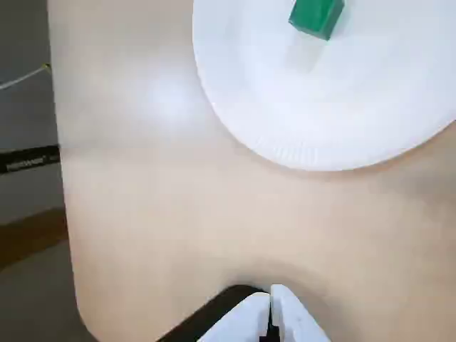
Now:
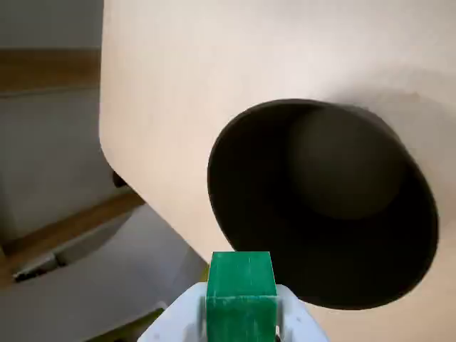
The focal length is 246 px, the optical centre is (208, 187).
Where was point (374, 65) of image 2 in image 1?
[251, 252]
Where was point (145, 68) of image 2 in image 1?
[110, 253]
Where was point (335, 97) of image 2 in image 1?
[238, 271]
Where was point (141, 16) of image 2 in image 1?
[100, 222]
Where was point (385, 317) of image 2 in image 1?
out of view
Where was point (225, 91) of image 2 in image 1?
[168, 268]
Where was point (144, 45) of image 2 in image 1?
[106, 240]
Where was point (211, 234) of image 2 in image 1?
out of view
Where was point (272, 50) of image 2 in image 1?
[188, 243]
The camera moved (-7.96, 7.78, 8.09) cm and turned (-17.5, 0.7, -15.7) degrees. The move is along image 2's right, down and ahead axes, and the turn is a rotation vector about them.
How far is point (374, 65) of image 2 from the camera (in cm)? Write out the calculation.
Match in image 1: (251, 252)
Lens distortion: small
With the camera's turn undone = (251, 252) rotated by (17.5, -0.7, 15.7) degrees = (238, 185)
Parallax in x = 238 - 374 = -136 px
Pixels from centre = 238 - 208 = 30 px
Depth = (focal length * move right - pixels from centre * move ahead) / parallax = (246 * (-7.96) - 30 * 8.09) / (-136) = (-1958.16 - 242.7) / (-136) = -2200.86 / (-136) = 16.2 cm
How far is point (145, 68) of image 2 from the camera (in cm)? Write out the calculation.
Match in image 1: (110, 253)
Lens distortion: small
With the camera's turn undone = (110, 253) rotated by (17.5, -0.7, 15.7) degrees = (104, 149)
Parallax in y = 149 - 68 = 81 px
Pixels from centre = 149 - 187 = -38 px
Depth = (focal length * move down - pixels from centre * move ahead) / parallax = (246 * 7.78 - (-38) * 8.09) / 81 = (1913.88 - (-307.42)) / 81 = 2221.3 / 81 = 27.4 cm
